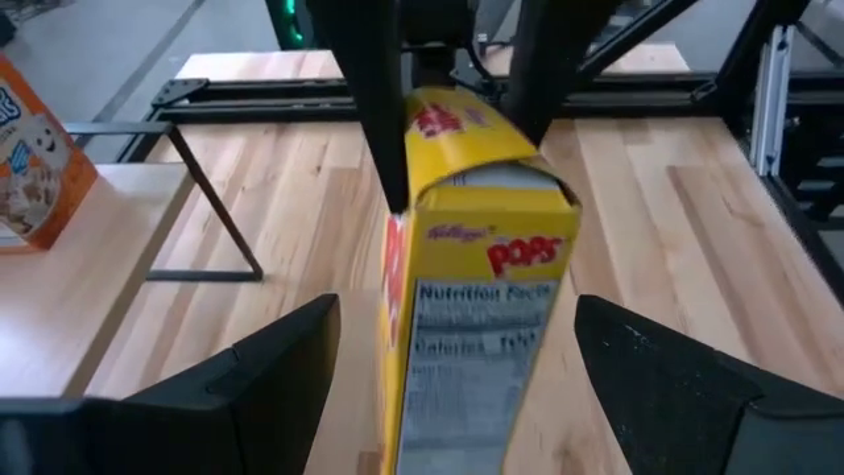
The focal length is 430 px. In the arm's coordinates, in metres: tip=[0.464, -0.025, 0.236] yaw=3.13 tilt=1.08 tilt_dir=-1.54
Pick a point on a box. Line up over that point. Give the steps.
Box: pixel (48, 172)
Spot straight below the gripper: (464, 315)
Error right in the picture ≈ -0.244 m
Error up in the picture ≈ 0.142 m
Picture right, in the arm's axes = (cos(yaw), sin(yaw)) = (cos(3.13), sin(3.13)) = (-1.000, 0.012)
Picture up, in the arm's axes = (-sin(yaw), cos(yaw)) = (-0.012, -1.000)
Move = error right * picture right + error up * picture up = -0.244 * (-1.000, 0.012) + 0.142 * (-0.012, -1.000) = (0.242, -0.145) m
Target = tip + move = (0.464, -0.025) + (0.242, -0.145) = (0.706, -0.170) m
Length of the move = sqrt(0.242^2 + (-0.145)^2) = 0.282 m
Lined up before moving (within 0.02 m)? 0.282 >= 0.02, so no
